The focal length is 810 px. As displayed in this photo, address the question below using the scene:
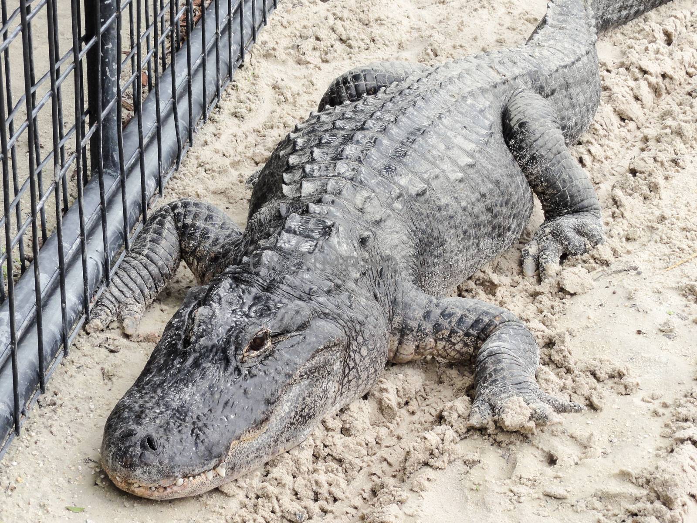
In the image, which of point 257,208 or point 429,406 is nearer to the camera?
point 429,406

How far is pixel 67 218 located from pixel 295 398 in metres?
1.60

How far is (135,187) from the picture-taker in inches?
180

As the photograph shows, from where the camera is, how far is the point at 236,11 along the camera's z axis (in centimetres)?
597

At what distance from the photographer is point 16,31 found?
282cm

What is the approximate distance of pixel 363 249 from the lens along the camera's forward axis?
3.88 metres

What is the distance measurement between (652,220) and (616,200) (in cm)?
34

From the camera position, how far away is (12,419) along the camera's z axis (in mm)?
3301

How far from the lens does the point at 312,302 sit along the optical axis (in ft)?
11.5

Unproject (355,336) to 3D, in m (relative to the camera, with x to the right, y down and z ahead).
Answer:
(0.03, 0.33, 3.64)

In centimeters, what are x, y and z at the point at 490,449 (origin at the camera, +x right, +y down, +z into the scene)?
(60, 79, 342)

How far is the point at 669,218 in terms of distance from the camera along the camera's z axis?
4777mm

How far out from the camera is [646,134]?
565 cm

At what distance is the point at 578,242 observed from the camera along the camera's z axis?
4.77 meters

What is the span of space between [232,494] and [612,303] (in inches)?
86.5

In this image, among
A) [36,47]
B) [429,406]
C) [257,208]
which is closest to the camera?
[429,406]

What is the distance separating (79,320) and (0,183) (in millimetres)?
835

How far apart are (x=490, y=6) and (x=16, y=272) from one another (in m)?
4.65

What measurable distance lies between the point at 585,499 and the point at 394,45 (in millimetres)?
4469

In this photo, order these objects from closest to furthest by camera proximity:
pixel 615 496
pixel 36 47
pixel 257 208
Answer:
1. pixel 615 496
2. pixel 257 208
3. pixel 36 47

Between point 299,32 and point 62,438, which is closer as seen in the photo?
point 62,438

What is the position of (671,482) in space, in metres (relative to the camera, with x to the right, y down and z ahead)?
(1.17, 0.80, 2.94)
